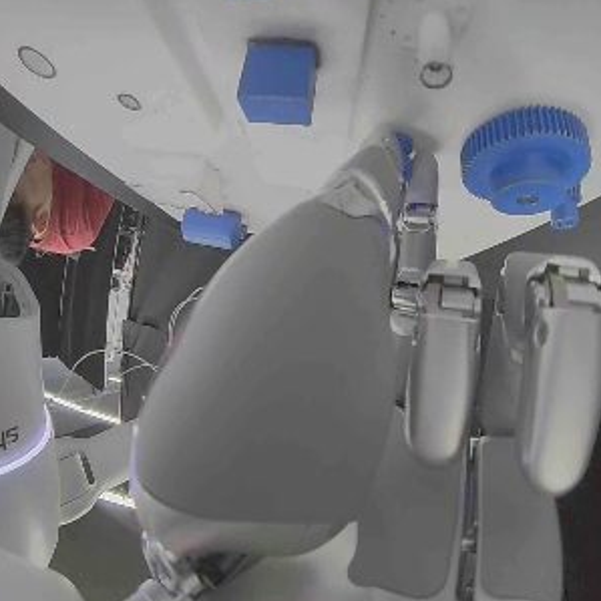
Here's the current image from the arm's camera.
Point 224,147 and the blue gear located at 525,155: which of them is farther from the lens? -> Point 224,147.
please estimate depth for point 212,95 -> 0.102 metres.
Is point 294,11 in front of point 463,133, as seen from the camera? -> Yes.
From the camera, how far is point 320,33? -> 0.060 metres.
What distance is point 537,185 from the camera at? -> 0.076 metres.
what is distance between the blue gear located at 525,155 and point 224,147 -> 0.148 metres.
